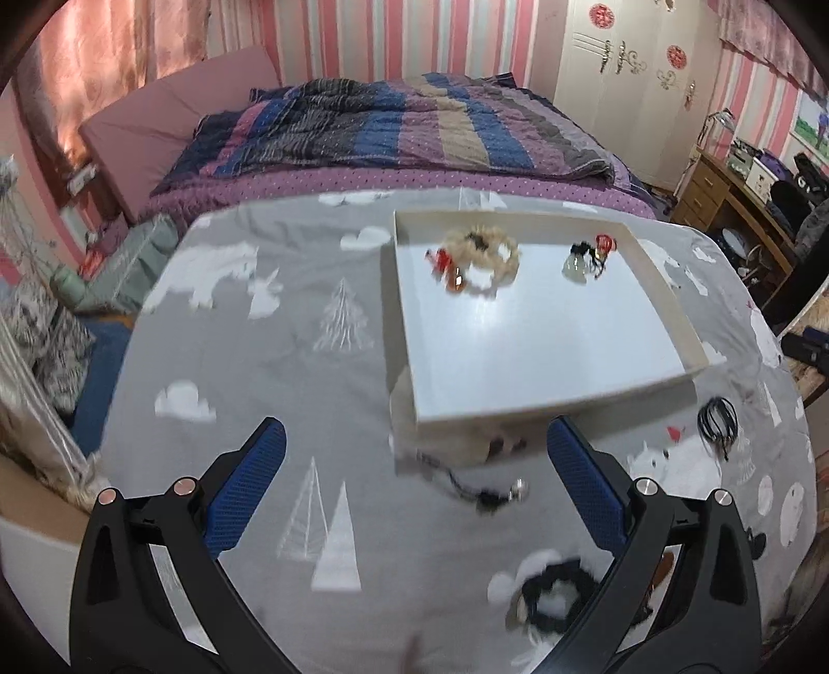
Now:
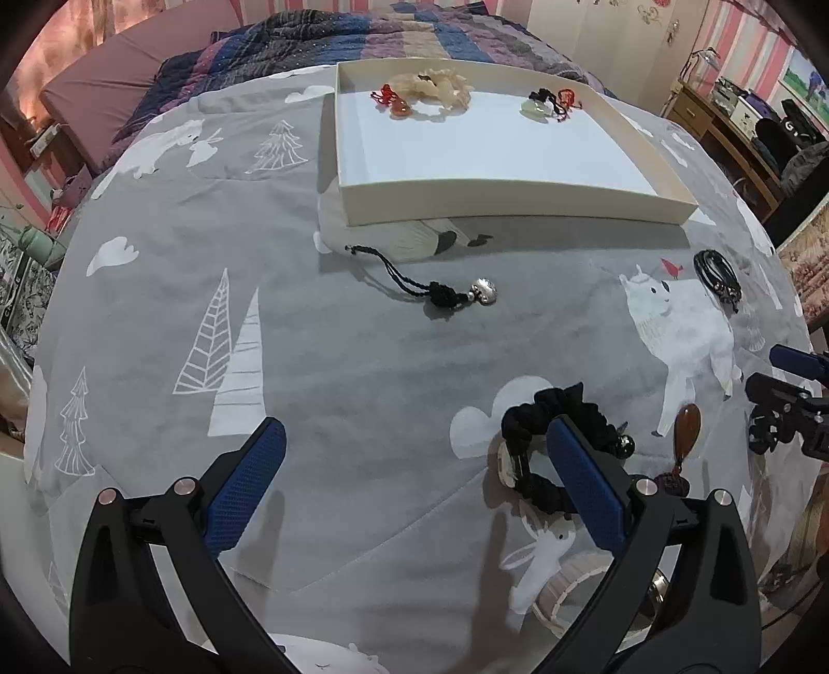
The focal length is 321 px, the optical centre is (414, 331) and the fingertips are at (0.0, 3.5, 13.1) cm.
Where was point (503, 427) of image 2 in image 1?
[522, 588]
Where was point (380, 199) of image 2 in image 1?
[447, 423]
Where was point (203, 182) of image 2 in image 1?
[271, 347]
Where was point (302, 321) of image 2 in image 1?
[383, 513]
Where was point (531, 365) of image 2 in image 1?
[548, 542]
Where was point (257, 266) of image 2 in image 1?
[342, 463]
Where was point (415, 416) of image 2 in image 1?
[465, 580]
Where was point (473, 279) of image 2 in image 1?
[513, 481]
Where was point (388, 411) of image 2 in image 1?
[447, 578]
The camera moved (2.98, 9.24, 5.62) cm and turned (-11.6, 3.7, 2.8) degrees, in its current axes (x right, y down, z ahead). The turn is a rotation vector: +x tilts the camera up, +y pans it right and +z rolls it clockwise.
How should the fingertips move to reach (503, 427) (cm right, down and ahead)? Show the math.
In image 1: (522, 588)
Lens distortion: too large to triangulate
Estimated depth ≈ 13.4 cm
Right of the camera ≈ 3.9 cm
Down from the camera ≈ 4.3 cm
From the fingertips = (right, down, depth) − fingertips = (3.9, 4.3, 13.4) − (0.0, 3.5, 13.1) = (3.9, 0.8, 0.3) cm
Would the fingertips close on that exact spot? maybe
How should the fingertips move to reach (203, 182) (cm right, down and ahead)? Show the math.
In image 1: (271, 347)
Lens distortion: too large to triangulate
Estimated depth ≈ 20.6 cm
Right of the camera ≈ -17.8 cm
Down from the camera ≈ -12.5 cm
From the fingertips = (right, down, depth) − fingertips = (-17.8, -12.5, 20.6) − (0.0, 3.5, 13.1) = (-17.8, -16.0, 7.5) cm
Would the fingertips close on that exact spot? no
